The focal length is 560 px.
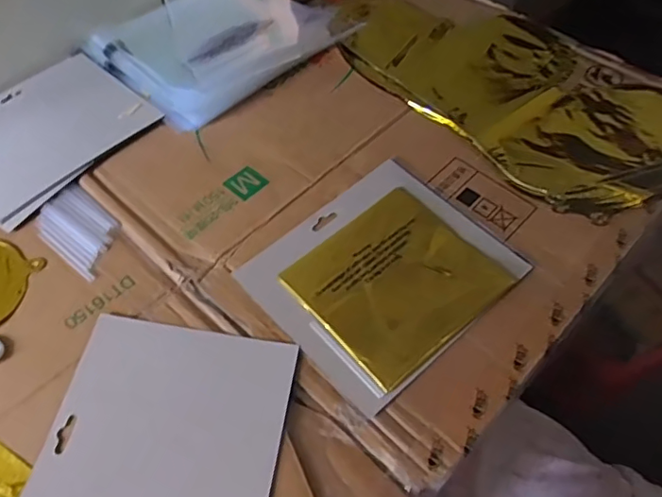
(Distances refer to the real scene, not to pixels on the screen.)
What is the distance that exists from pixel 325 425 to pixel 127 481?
0.466 ft

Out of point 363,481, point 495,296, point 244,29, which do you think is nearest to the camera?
point 363,481

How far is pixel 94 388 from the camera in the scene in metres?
0.414

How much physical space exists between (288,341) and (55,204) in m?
0.268

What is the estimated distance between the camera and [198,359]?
429mm

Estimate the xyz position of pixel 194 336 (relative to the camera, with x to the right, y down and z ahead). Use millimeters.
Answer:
(-109, 70, 441)

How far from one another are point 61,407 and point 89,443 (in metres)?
0.039

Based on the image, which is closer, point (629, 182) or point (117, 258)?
point (117, 258)

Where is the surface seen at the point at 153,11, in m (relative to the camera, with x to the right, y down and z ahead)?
(-0.235, -0.313, 0.728)

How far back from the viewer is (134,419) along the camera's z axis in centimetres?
39.9

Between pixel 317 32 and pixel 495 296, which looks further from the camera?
pixel 317 32

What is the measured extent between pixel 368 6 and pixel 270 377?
539mm

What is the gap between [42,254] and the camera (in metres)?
0.491

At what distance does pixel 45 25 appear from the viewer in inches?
27.31

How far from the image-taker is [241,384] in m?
0.419

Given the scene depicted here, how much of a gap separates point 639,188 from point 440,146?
7.64 inches

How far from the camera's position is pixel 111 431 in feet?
1.294

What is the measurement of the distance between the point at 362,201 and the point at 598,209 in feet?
0.725

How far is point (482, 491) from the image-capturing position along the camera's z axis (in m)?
0.509

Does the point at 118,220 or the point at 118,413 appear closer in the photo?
the point at 118,413

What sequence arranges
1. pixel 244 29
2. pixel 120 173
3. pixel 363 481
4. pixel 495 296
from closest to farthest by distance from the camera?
pixel 363 481
pixel 495 296
pixel 120 173
pixel 244 29

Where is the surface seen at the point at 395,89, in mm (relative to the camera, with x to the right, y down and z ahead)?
(71, -178, 630)

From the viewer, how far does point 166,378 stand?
1.369 ft
